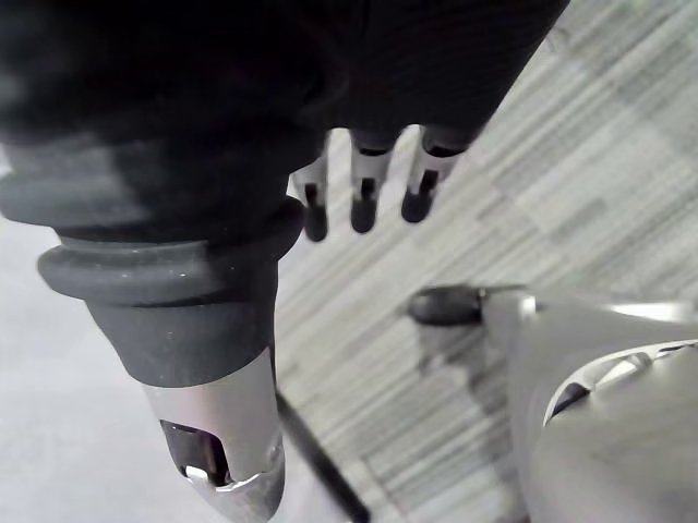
How far back from the lens is the spot at pixel (637,489)? No need to be exact. Write numbers in words.
Answer:
Ninety-three millimetres
Tell me the distance from the viewpoint to the spot at pixel (178,390). No need to be exact. Write numbers in words.
Answer:
Sixty-four millimetres
In terms of depth, which comes first from the camera: the spot at pixel (515,272) or the spot at pixel (358,97)?
Answer:
The spot at pixel (358,97)
